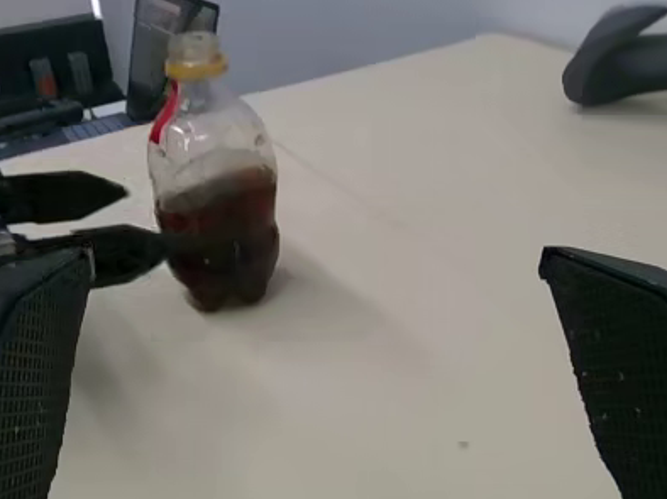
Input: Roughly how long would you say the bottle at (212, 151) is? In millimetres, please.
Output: It's about 147 mm long.
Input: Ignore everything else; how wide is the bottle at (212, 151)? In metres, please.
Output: About 0.066 m, judging by the image.
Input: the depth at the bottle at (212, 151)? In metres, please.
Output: 0.336 m from the camera.
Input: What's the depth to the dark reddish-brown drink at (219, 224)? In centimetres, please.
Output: Close to 34.8 cm.
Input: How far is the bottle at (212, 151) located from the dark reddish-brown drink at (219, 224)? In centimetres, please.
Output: Close to 3.9 cm.
